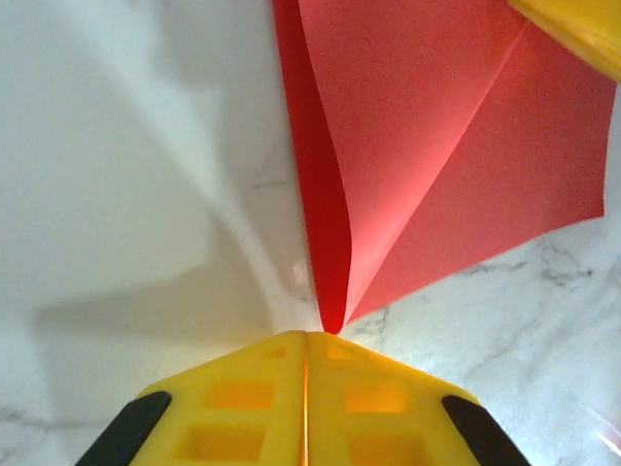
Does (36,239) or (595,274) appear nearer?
(36,239)

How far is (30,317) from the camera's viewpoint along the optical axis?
0.218ft

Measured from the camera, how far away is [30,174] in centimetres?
5.9

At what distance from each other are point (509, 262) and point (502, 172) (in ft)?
0.097

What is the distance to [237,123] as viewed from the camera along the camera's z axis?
7.0 centimetres

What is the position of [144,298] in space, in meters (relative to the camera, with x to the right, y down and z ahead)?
(-0.031, 0.012, 0.074)

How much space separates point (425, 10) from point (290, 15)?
2.8 centimetres

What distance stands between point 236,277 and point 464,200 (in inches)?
2.35

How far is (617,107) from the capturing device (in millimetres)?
115

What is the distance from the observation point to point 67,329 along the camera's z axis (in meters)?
0.070

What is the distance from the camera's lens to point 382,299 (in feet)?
0.330

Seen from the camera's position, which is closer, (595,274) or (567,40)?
(567,40)

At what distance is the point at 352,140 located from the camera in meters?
0.079

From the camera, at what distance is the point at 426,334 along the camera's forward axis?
4.48 inches

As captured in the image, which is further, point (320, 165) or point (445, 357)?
point (445, 357)

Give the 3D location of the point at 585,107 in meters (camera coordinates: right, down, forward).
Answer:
(0.075, -0.034, 0.109)

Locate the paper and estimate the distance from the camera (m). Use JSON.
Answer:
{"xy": [427, 136], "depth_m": 0.087}

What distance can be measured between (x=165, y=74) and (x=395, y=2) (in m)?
0.044
